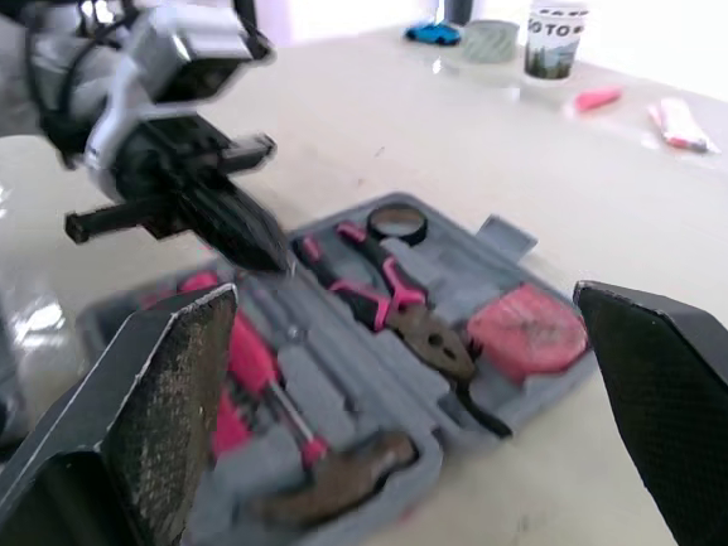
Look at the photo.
(1) Check which of the surface at <221, 164> and the surface at <409, 522> is farther from the camera.
Solution: My answer is the surface at <221, 164>.
(2) From the surface at <461, 227>, how far is the surface at <550, 339>? A rough figure will do.
Solution: roughly 11 centimeters
(3) Compute the depth difference, the surface at <505, 238> minus the surface at <550, 339>. A rough figure will do.
Solution: I'd say 6 centimeters.
(4) Depth reading at the surface at <309, 522>? A rough figure will do.
Solution: 20 centimeters from the camera.
(5) Compute the norm of the vector from the surface at <309, 522> to the surface at <505, 238>. A rough figure will do.
Solution: Looks like 22 centimeters.
(6) Which one is more in the foreground, the surface at <469, 491> or the surface at <461, 227>?
Solution: The surface at <469, 491>, by the look of it.
